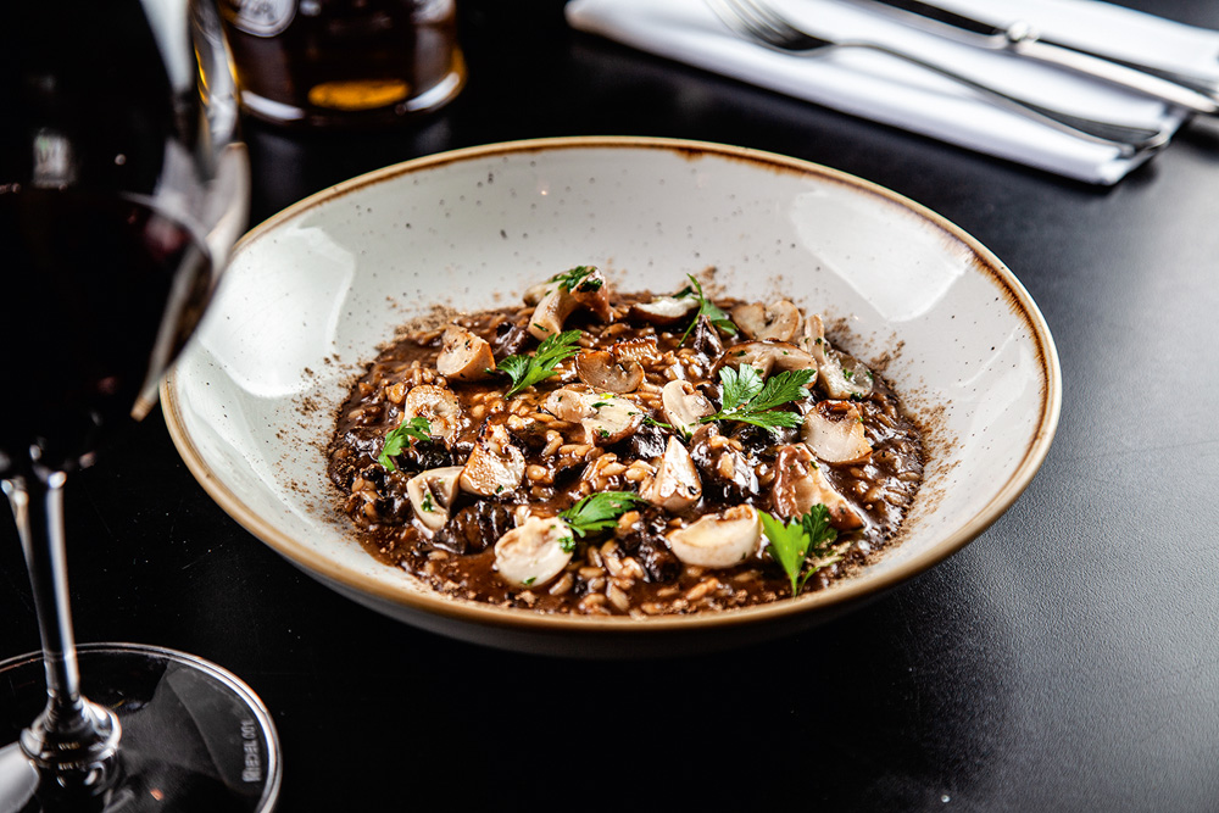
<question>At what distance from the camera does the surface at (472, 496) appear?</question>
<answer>Roughly 41.6 cm</answer>
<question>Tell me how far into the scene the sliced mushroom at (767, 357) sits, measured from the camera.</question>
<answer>Roughly 45.9 cm</answer>
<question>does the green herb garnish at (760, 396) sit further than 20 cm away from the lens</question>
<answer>Yes</answer>
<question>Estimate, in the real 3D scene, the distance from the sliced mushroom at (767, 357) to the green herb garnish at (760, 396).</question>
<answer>Roughly 1.8 cm</answer>
